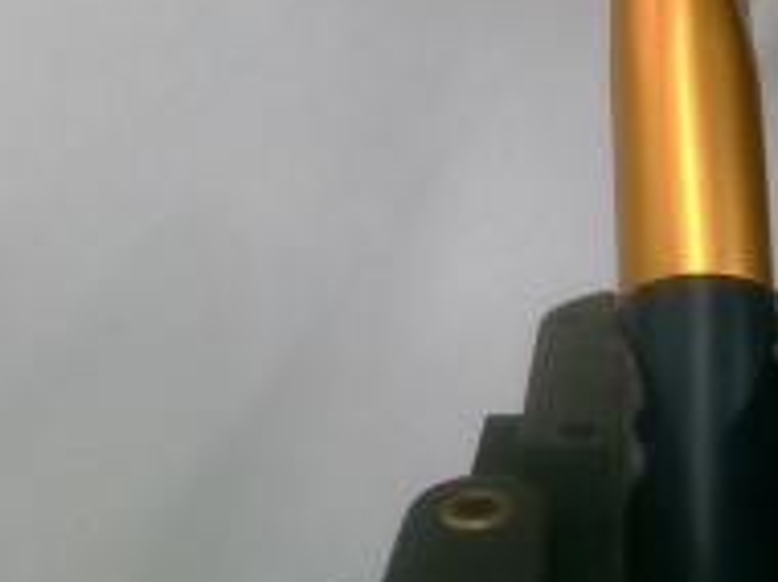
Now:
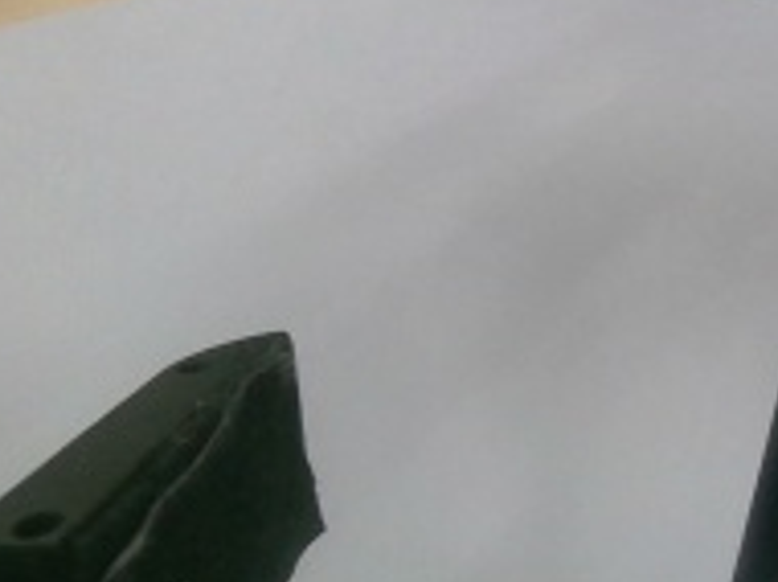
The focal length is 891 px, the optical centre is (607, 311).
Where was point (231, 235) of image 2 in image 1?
out of view
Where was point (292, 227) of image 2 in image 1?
out of view
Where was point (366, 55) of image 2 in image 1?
out of view
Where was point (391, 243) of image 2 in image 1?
out of view
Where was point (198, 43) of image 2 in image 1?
out of view
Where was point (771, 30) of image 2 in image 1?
out of view
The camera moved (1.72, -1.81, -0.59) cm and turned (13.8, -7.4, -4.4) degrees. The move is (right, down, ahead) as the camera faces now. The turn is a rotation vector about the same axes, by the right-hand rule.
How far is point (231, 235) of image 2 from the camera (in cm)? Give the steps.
In image 1: out of view, so can't triangulate
Estimated depth ≈ 29.1 cm
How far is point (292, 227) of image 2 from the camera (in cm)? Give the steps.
In image 1: out of view, so can't triangulate
Estimated depth ≈ 30.0 cm
